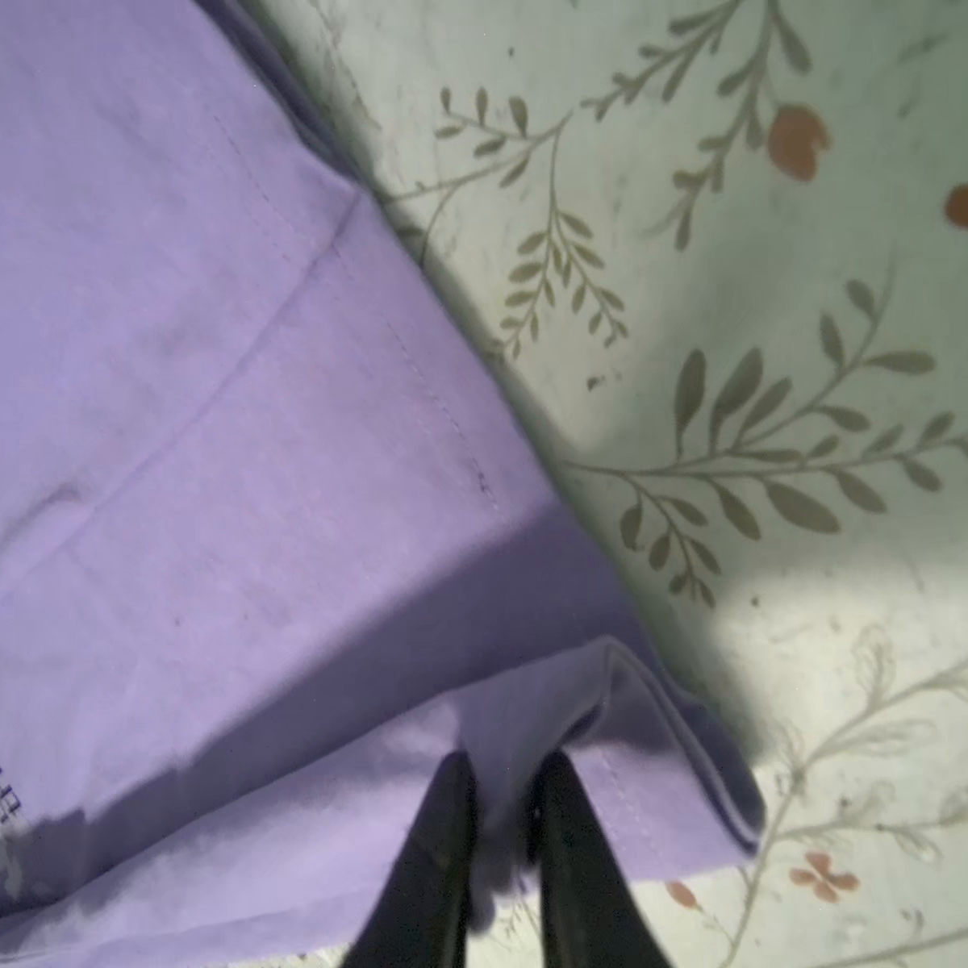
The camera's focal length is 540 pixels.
**Which direction and how far sideways to align the fingertips with the lavender cloth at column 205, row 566?**
Something like 3.1 in left.

